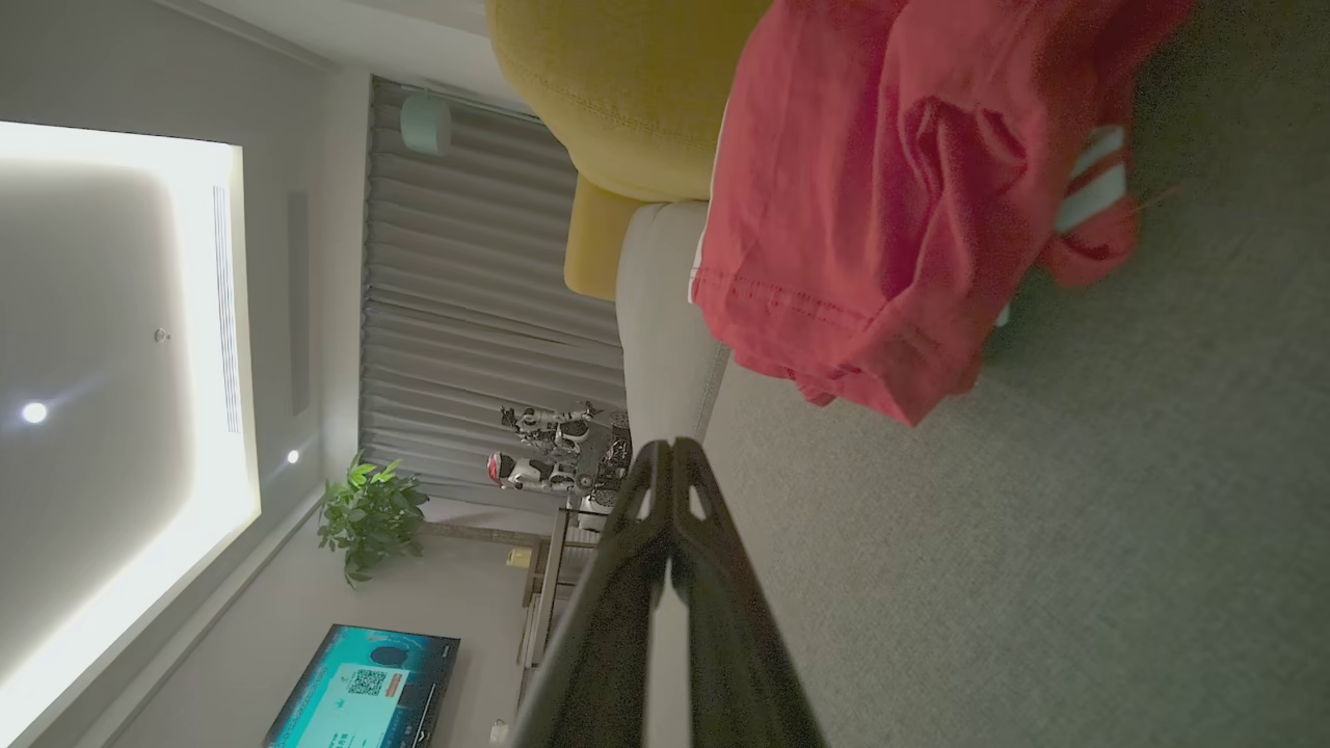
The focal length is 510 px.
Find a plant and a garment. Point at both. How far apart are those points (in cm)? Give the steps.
Plant: at (371, 517), depth ≈ 342.8 cm
Garment: at (921, 112), depth ≈ 11.8 cm
Offset in the image plane ≈ 218.7 cm
Depth offset = 342.8 - 11.8 = 331.0 cm
Distance = √(offset in the image plane² + depth offset²) = √(218.7² + 331.0²) = 396.7 cm
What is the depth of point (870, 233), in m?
0.15
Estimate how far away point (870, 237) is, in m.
0.15
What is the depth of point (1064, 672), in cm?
13.3
